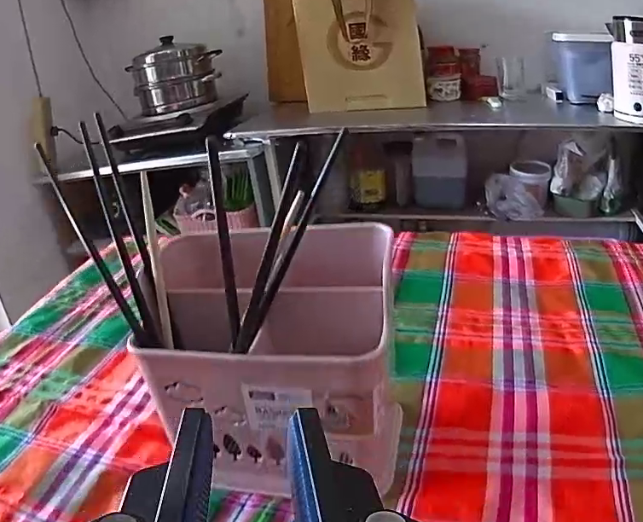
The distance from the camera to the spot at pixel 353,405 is 0.3 m.
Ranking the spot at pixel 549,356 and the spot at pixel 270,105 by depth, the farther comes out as the spot at pixel 270,105.
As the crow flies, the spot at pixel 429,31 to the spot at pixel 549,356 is 1.3 m.
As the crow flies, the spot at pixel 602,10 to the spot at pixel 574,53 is 0.3 m.
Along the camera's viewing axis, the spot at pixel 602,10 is 1.3 m out.
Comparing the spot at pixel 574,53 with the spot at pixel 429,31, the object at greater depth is the spot at pixel 429,31.
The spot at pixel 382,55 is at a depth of 1.3 m.
